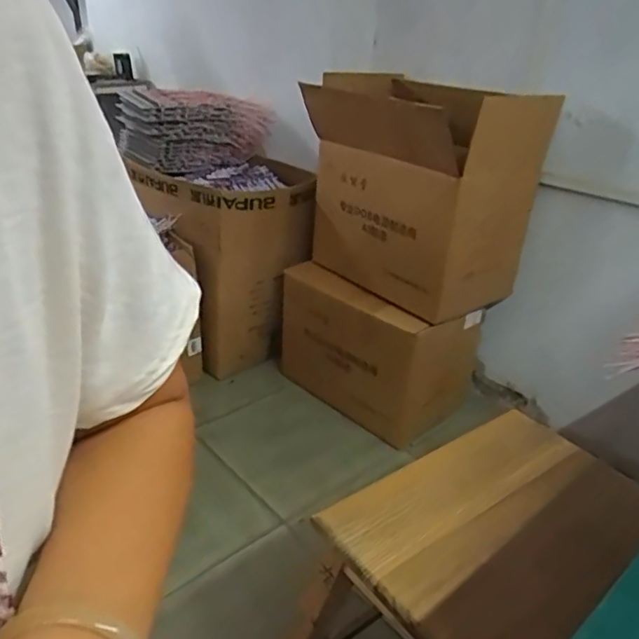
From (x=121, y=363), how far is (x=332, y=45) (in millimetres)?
1534

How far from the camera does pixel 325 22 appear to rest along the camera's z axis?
1593 mm

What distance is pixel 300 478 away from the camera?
4.303ft

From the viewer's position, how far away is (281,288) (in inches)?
64.36

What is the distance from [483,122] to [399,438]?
0.768 m

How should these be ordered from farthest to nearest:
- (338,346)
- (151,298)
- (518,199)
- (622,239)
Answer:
(338,346)
(518,199)
(622,239)
(151,298)

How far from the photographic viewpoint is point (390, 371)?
4.688 ft

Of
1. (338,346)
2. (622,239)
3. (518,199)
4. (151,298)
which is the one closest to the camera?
(151,298)

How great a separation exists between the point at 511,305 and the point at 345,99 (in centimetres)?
69.0

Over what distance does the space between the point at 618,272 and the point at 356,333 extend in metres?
0.625

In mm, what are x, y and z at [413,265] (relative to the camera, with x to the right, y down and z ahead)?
(218, -124, 1292)

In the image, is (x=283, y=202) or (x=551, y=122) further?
(x=283, y=202)

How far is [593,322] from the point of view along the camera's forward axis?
4.095ft

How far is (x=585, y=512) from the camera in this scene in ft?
1.920

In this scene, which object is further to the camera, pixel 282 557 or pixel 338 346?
pixel 338 346

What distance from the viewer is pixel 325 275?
146.0 cm

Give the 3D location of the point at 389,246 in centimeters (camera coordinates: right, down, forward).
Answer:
(16.8, -17.5, 133.4)

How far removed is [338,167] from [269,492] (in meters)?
0.815

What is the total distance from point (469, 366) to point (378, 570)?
1.165 metres

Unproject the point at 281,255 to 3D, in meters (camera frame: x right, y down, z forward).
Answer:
(-0.110, -0.185, 1.607)

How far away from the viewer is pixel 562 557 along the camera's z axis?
0.545m

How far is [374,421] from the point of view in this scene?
1.438 metres

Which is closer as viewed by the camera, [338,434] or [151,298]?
[151,298]
